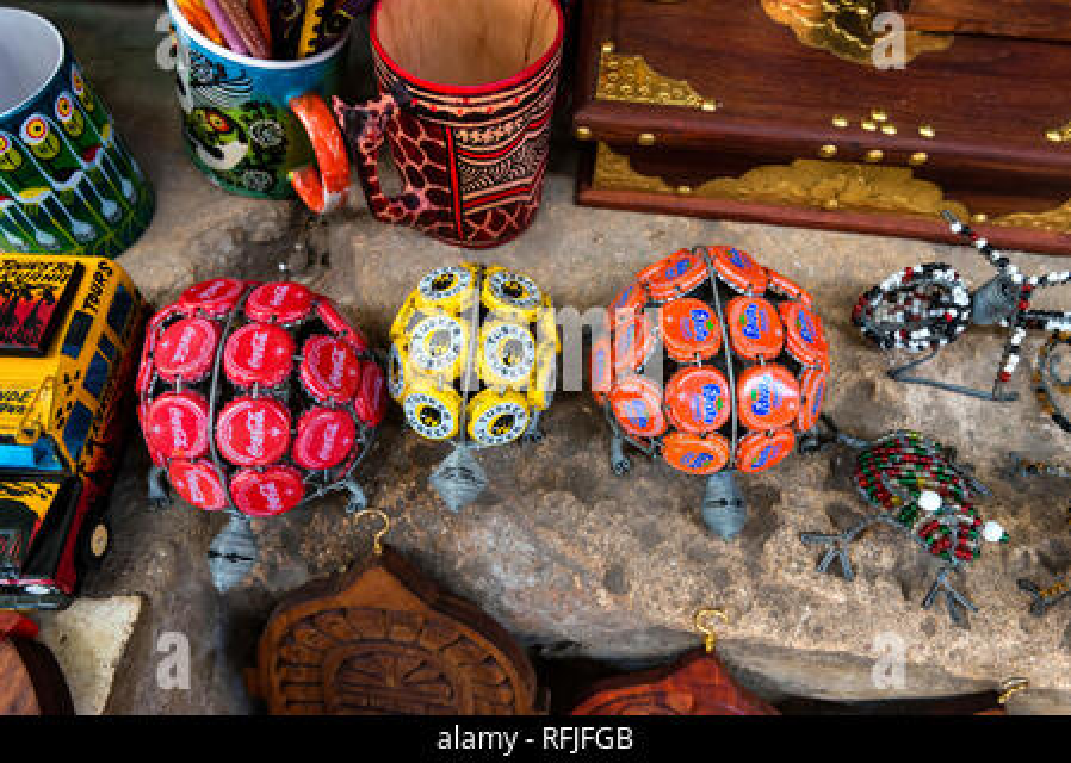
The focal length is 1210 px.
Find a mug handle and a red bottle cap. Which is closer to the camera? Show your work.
Mug handle: at (368, 156), depth ≈ 52.9 cm
Red bottle cap: at (254, 432), depth ≈ 47.5 cm
Compare the depths: 47.5 < 52.9
Answer: red bottle cap
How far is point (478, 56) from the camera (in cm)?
58.1
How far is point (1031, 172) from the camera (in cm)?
56.1
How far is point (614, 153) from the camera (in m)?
0.594
